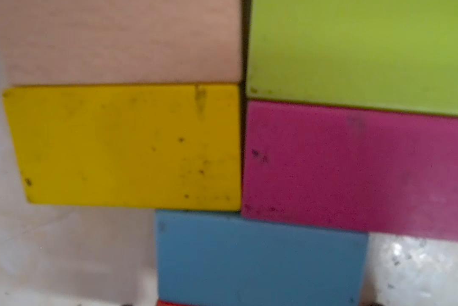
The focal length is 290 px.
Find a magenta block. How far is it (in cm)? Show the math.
Position in the image: (392, 172)
Opposite edges: (372, 231), (382, 111)
Apparent size = √((382 − 372)² + (231 − 111)²) = 120 px
True size ≈ 2.8 cm
Depth = focal length × true size / apparent size = 290 × 2.8 / 120 = 6.8 cm
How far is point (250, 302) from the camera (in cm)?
8.2
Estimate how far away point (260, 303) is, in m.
0.082
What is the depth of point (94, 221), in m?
0.096
